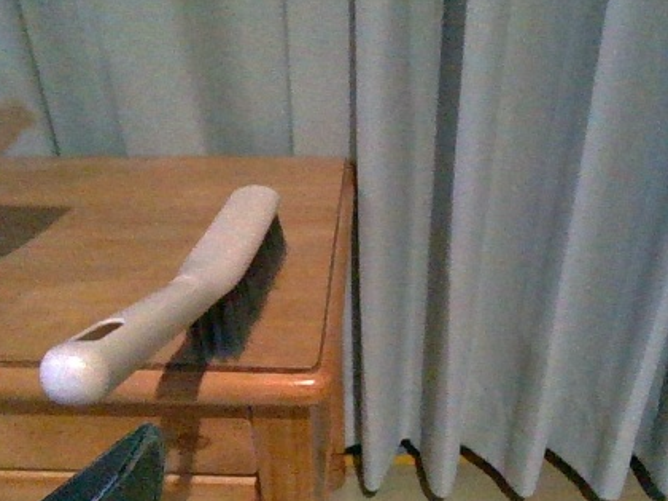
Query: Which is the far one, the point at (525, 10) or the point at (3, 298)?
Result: The point at (525, 10)
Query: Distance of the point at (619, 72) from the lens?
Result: About 64.1 centimeters
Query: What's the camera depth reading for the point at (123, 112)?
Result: About 72.5 centimeters
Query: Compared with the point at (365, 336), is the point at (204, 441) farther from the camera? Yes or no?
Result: No
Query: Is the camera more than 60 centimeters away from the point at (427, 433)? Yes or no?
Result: Yes
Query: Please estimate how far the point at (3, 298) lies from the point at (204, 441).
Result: About 18.6 centimeters
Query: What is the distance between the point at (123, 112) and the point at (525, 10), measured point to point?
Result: About 44.7 centimeters
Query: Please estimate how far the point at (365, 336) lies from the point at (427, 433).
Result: About 20.5 centimeters
